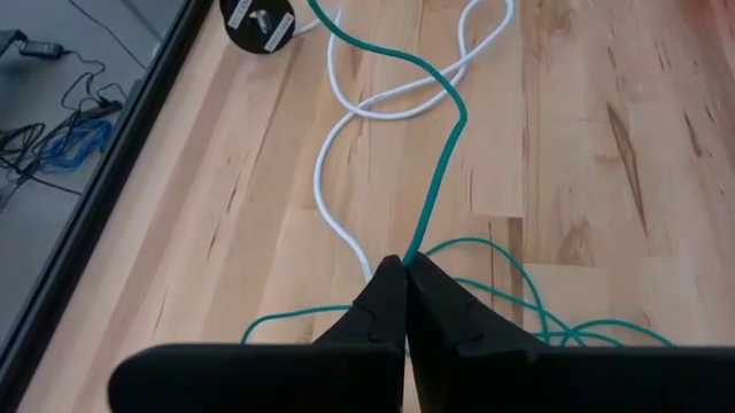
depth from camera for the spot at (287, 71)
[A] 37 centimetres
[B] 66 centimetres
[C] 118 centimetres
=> A
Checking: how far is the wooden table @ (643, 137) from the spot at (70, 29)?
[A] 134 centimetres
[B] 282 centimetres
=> B
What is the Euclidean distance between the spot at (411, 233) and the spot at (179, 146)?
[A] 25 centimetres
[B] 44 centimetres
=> A
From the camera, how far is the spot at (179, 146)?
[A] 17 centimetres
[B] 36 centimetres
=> B
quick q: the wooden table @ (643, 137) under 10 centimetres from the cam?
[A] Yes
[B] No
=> B
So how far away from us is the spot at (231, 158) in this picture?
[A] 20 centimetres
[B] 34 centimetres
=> B
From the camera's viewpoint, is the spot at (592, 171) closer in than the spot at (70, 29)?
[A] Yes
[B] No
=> A
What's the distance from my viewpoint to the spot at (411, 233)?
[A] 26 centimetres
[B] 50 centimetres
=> A
